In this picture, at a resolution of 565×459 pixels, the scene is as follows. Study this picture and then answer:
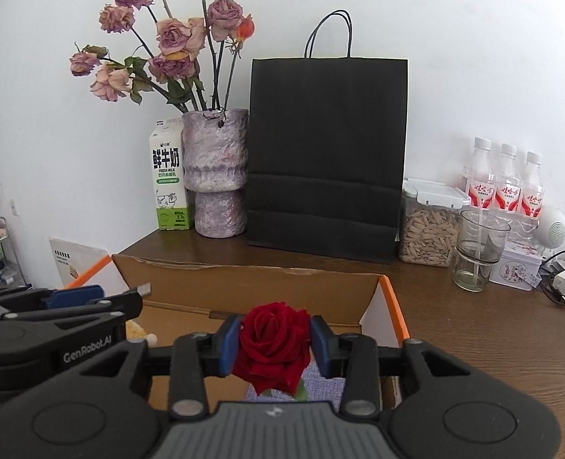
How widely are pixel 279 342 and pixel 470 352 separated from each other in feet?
0.911

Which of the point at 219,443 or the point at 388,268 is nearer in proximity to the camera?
the point at 219,443

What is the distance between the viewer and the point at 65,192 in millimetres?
838

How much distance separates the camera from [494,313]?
1.069ft

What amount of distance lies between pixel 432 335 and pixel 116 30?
0.699 m

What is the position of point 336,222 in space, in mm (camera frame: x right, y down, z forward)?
(88, -12, 479)

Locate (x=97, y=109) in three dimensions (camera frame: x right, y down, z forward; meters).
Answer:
(-0.529, -0.359, 0.675)

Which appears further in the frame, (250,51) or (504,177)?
(250,51)

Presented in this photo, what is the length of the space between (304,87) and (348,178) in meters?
0.163

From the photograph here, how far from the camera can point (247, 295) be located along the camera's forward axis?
12.77 inches

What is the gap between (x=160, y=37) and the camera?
353 millimetres

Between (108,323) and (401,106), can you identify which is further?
(401,106)

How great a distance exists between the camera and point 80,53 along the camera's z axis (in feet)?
1.298

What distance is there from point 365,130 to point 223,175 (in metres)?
0.255

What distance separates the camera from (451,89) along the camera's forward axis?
436 mm

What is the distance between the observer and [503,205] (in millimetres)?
429

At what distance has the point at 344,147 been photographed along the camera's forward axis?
0.438 meters

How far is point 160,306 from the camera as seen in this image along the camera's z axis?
344mm

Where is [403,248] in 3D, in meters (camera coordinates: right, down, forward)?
(0.204, 0.029, 0.466)

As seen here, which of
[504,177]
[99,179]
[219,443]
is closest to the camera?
[219,443]

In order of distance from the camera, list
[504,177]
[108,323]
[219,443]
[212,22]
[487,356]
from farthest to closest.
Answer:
1. [504,177]
2. [212,22]
3. [487,356]
4. [108,323]
5. [219,443]

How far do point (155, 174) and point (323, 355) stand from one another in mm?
569

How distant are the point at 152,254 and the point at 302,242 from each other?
0.276 metres
